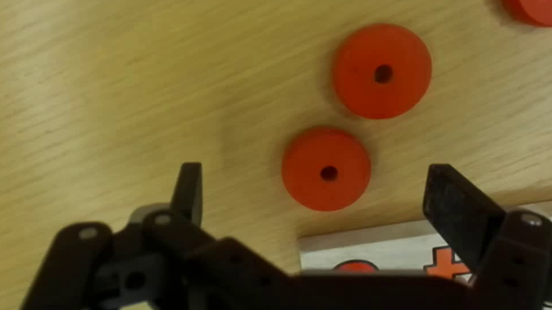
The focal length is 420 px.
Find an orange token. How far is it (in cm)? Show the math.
Position in the image: (382, 67)
Endpoints: (333, 71), (431, 71)
Size in the image = 431 - 333 = 98 px
Real size: about 3.6 cm
Depth = focal length * real size / size in the image = 420 * 3.6 / 98 = 15.4 cm
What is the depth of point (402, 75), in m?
0.158
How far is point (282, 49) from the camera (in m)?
0.166
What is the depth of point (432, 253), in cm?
18.1
